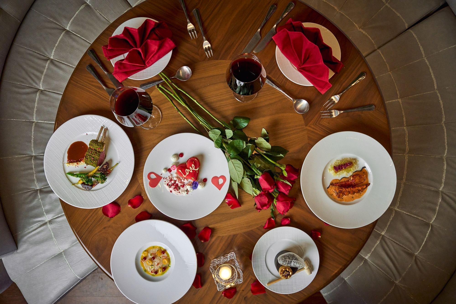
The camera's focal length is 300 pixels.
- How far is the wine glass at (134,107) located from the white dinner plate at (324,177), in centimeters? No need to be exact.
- 61 centimetres.
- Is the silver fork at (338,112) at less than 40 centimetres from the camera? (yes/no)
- No.
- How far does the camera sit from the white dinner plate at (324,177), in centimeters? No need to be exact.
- 93 centimetres.
